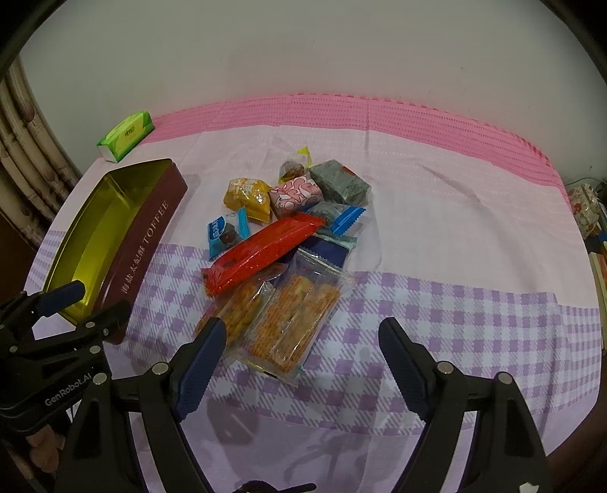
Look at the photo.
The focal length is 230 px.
Find the depth of the yellow pack at (249, 197).
1: 11 cm
2: 23 cm
-> 2
checking depth order, the red packet at (262, 251) or the blue candy at (224, 235) nearer the camera?
1: the red packet
2: the blue candy
-> 1
From the camera's point of view, which is nearer: the point at (200, 206) or the green tissue pack at (125, 135)?
1: the point at (200, 206)
2: the green tissue pack at (125, 135)
-> 1
Can you tell how far the point at (472, 145) is from the camera?
1: 30 cm
2: 51 cm
-> 1
Between the red packet at (262, 251) and the yellow pack at (249, 197), how far is it?
1: 2 cm
2: 7 cm
3: 1 cm
4: 3 cm
-> 2
